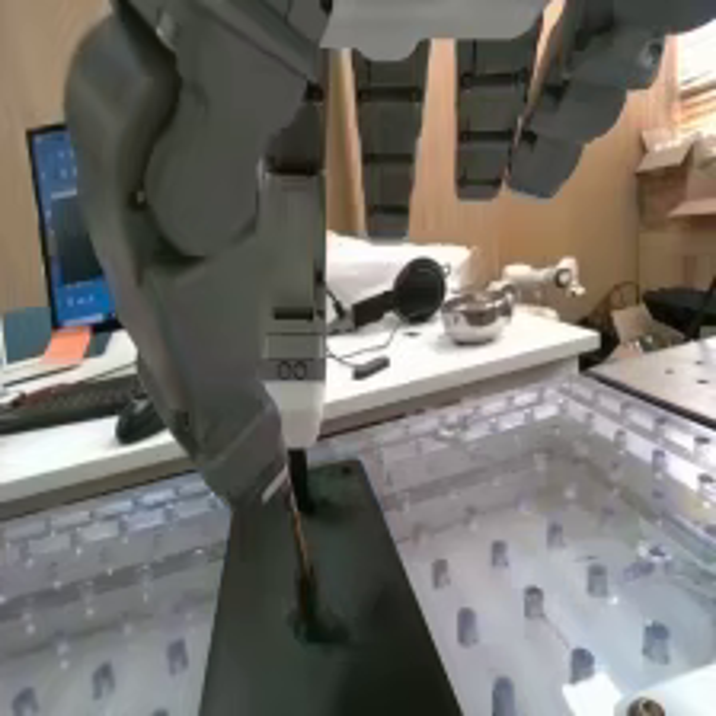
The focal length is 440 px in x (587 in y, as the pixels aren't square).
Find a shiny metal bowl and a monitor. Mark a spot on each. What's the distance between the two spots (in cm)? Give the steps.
Shiny metal bowl: at (481, 318), depth ≈ 68.7 cm
Monitor: at (78, 289), depth ≈ 87.3 cm
Difference in the image plane ≈ 75.9 cm
Depth difference = 87.3 − 68.7 = 18.6 cm
Total distance = √(difference in the image plane² + depth difference²) = √(75.9² + 18.6²) = 78.1 cm
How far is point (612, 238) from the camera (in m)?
2.823
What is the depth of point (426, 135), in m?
2.410
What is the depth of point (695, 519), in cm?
17.1
